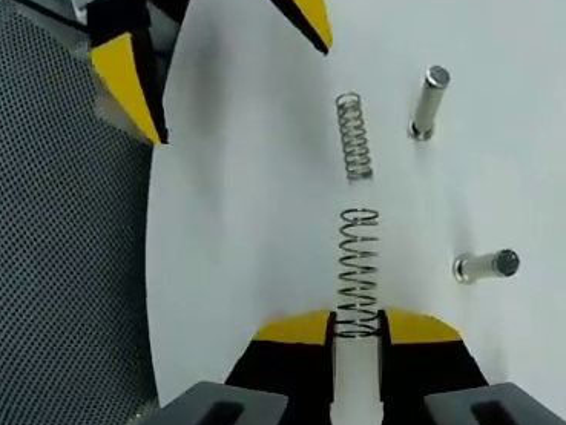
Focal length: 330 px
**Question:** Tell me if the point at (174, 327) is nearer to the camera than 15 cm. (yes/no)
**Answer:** No.

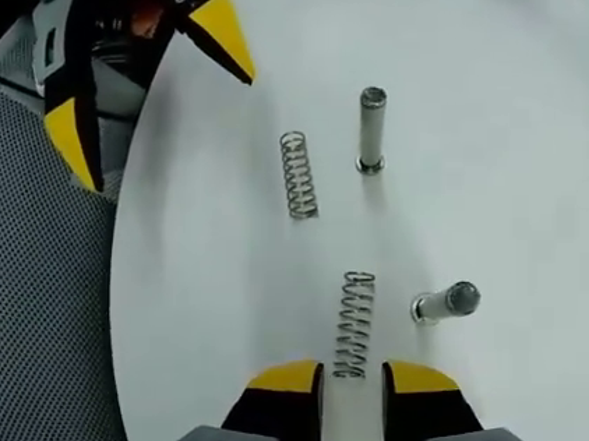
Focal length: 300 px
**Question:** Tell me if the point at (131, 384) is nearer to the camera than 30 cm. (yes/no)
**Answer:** Yes.

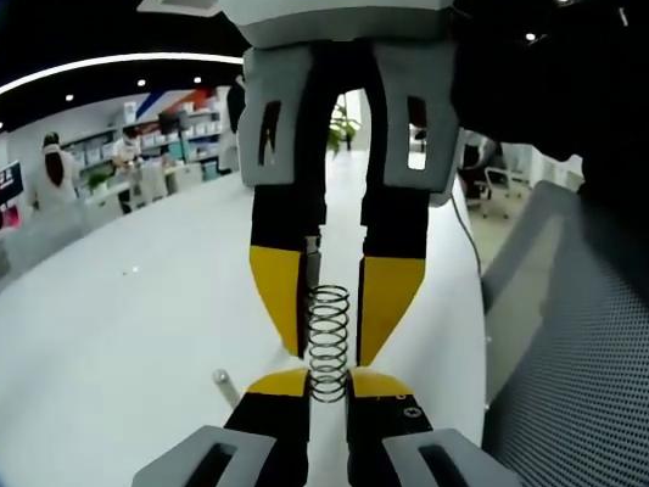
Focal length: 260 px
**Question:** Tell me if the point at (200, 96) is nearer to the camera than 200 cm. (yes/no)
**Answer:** No.

